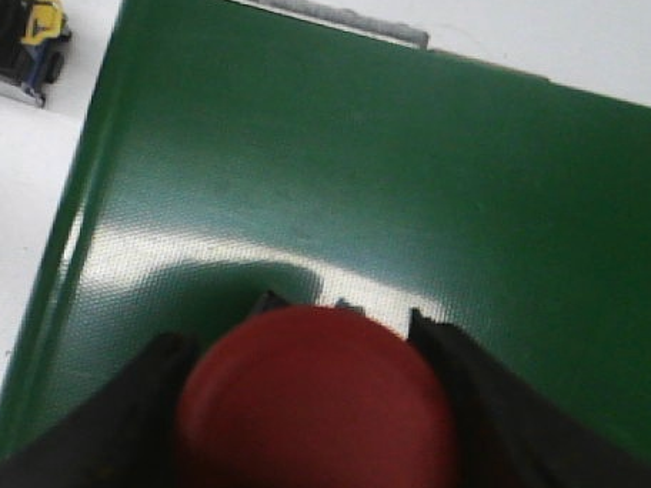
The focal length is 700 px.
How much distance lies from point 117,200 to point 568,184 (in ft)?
0.37

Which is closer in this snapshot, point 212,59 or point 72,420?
point 72,420

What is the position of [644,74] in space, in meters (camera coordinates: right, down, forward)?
(0.116, -0.062, 0.258)

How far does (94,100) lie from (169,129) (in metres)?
0.02

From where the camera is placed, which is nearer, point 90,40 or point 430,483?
point 430,483

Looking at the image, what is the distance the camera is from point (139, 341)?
165mm

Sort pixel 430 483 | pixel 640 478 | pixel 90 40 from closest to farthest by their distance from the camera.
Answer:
pixel 640 478 < pixel 430 483 < pixel 90 40

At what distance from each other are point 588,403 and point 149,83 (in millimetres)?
132

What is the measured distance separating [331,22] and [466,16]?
0.10 m

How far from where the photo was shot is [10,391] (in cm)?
16.2

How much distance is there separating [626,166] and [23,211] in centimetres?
18.4

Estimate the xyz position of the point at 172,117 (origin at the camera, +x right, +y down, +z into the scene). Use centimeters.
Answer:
(-3.8, -3.1, 17.0)

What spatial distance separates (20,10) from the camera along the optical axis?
0.653 ft

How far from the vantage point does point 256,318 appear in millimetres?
105

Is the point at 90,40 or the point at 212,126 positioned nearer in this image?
the point at 212,126

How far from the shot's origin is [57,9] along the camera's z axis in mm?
203

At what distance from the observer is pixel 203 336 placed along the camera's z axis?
16.6 cm

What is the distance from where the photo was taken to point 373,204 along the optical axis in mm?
173

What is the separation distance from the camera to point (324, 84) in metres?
0.17

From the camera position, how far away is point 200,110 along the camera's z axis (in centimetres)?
17.1

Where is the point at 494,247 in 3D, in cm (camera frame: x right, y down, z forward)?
(4.2, 0.1, 17.5)

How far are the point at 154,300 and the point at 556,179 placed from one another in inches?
4.07

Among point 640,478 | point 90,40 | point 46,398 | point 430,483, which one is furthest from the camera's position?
point 90,40
